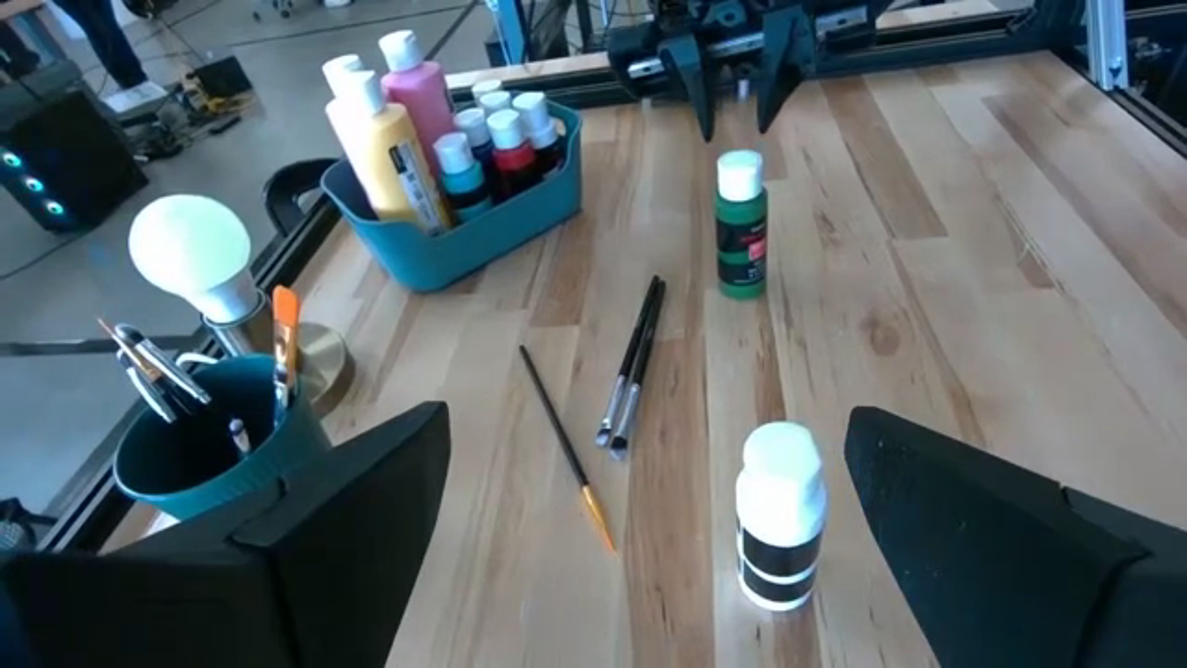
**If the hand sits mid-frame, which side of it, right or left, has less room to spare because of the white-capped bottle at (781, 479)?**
Right

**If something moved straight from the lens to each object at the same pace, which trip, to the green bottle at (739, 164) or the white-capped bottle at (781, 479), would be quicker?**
The white-capped bottle

